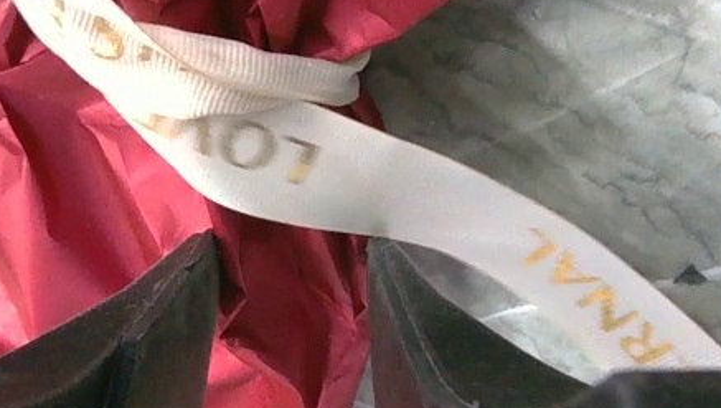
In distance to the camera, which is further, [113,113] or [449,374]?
[113,113]

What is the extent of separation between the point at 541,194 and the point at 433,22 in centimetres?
4.5

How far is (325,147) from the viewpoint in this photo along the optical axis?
126mm

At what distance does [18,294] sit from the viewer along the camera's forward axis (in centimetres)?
16.6

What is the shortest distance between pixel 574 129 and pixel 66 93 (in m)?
0.108

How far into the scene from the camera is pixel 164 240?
0.508ft

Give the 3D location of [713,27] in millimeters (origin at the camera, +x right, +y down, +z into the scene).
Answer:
(64, -32, 131)

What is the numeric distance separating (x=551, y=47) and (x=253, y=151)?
0.066m

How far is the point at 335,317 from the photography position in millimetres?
167

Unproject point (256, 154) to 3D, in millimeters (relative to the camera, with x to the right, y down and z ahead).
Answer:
(-19, -9, 125)

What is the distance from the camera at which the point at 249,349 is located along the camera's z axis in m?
0.155

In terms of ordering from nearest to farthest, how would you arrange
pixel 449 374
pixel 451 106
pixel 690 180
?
pixel 449 374, pixel 690 180, pixel 451 106

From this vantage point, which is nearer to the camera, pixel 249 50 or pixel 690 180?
pixel 249 50

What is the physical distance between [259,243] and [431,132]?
0.160 ft

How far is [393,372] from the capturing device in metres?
0.099

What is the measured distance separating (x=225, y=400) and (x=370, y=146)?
0.081m

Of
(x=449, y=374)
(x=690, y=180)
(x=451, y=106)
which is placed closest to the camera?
(x=449, y=374)

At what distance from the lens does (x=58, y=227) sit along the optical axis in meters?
0.158

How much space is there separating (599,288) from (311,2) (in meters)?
0.080

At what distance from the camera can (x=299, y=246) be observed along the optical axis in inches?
6.16

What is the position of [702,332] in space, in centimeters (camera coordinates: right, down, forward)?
(6.7, 2.5, 14.6)

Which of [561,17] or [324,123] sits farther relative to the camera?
[561,17]

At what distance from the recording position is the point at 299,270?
0.526ft
